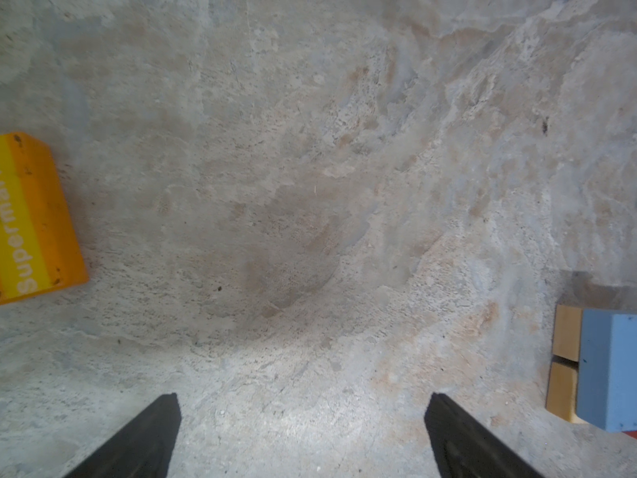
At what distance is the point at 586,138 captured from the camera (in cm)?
18.9

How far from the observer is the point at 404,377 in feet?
0.50

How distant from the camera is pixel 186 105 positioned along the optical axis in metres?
0.13

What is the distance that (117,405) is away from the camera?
0.12 metres

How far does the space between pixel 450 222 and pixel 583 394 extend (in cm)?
12.3

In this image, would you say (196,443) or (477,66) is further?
(477,66)

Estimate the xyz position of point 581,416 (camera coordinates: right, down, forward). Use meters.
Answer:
(0.155, 0.098, 0.161)

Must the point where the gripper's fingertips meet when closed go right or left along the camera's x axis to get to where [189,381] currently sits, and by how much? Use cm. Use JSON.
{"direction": "left", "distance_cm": 5.7}

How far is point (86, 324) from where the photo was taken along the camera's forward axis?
0.11m

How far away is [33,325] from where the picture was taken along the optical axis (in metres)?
0.11

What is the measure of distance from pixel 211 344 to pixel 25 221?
3.39 inches

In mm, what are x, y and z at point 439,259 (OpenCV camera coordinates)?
(70, 12, 159)

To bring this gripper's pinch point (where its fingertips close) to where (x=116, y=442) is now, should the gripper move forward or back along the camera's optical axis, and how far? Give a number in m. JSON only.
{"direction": "back", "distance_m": 0.028}

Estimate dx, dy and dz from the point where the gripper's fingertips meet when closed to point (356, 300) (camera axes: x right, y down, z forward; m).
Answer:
(0.026, -0.024, 0.055)

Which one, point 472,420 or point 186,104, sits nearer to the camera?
point 472,420

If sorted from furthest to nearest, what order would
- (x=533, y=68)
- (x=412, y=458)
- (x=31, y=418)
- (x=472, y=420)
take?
(x=533, y=68) > (x=412, y=458) > (x=31, y=418) > (x=472, y=420)

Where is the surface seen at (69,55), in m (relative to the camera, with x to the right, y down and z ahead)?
(-0.109, -0.075, 0.116)

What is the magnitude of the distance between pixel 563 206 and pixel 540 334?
3.10 inches

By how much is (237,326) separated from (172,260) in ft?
0.14

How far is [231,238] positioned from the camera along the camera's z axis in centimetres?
13.0

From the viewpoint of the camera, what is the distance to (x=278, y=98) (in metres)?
0.14

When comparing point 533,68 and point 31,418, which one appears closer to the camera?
point 31,418

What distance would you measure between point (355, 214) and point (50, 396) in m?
0.16

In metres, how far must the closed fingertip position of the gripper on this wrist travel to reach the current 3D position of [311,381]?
0.05

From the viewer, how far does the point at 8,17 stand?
11.0 centimetres

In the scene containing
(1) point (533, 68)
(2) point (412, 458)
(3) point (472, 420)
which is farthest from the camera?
(1) point (533, 68)

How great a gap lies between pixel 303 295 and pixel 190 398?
2.81 inches
